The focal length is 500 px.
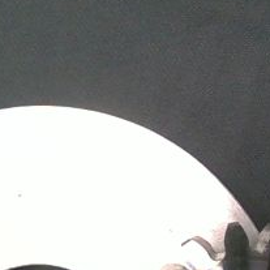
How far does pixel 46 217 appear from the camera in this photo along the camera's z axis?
0.469 ft

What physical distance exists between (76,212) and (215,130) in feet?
0.151

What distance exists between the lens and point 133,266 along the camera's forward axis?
0.451ft

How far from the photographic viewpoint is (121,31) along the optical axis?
6.14 inches

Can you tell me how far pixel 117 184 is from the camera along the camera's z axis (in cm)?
14.2

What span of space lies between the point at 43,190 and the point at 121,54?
4.6 centimetres

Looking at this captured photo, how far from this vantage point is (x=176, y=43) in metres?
0.154

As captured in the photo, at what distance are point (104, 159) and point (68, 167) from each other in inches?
0.41

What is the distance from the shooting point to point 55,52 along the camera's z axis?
15.7cm

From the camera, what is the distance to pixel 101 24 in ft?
0.516

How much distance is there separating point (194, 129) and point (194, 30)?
30 millimetres

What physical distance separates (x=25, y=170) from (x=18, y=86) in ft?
0.086

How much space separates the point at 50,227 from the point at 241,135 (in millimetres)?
61

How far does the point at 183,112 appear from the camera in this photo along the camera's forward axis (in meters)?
0.148

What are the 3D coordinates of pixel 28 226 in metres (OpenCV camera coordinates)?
(-0.029, 0.026, 0.143)

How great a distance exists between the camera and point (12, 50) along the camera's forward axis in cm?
15.9

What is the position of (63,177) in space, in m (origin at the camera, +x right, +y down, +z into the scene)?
(-0.020, 0.012, 0.144)

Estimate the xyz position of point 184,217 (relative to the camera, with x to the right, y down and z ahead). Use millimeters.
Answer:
(14, 23, 138)
